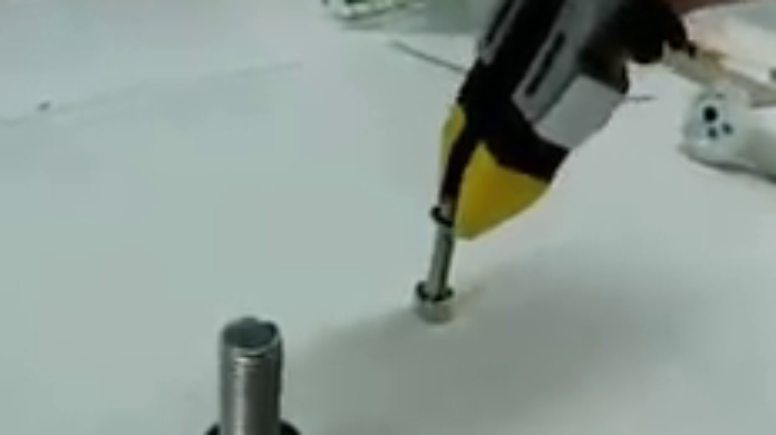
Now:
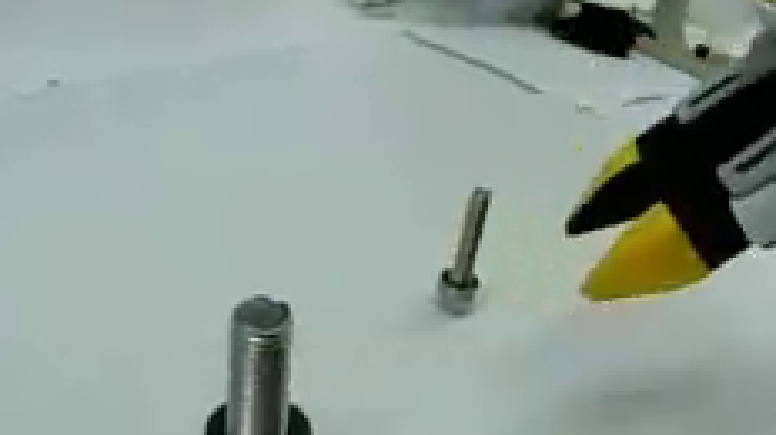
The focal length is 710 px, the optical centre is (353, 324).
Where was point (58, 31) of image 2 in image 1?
[47, 54]
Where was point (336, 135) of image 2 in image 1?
[324, 149]
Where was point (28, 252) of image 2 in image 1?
[22, 276]
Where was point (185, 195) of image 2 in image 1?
[176, 215]
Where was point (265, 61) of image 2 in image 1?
[253, 77]
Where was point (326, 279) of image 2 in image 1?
[312, 290]
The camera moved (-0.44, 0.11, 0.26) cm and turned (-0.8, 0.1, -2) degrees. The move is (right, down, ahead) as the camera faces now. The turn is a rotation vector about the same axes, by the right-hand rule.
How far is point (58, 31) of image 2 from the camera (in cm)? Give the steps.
Match in image 1: (47, 54)
Lens distortion: too large to triangulate
Depth by eye ≈ 64.8 cm
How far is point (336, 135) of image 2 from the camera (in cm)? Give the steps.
Match in image 1: (324, 149)
Lens distortion: small
Corrected for the turn = (324, 149) rotated by (0.8, -0.1, 2) degrees = (329, 138)
Parallax in x = 329 − 336 = -7 px, too small to triangulate
Depth by eye ≈ 49.2 cm
